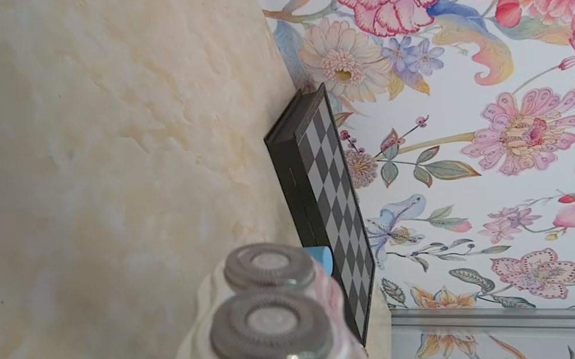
<question>Tell me the distance from the camera to the spot at pixel x=153, y=74. Measure in mm. Roughly is fine.</question>
<answer>about 284mm</answer>
<question>Find the depth of the spot at pixel x=43, y=67. Measure in mm. Roughly is fine.</question>
<answer>about 203mm</answer>
<question>Guess how far the spot at pixel x=325, y=141 is from the lens. Measure in mm. Roughly is fine.</question>
<answer>about 518mm</answer>
<question>Which is closer to the camera if you compare the spot at pixel x=273, y=45 and the spot at pixel x=18, y=267?</question>
<answer>the spot at pixel x=18, y=267</answer>
<question>Given 200mm, is the spot at pixel x=262, y=165 nearer the camera than that? True or false?</question>
<answer>false</answer>
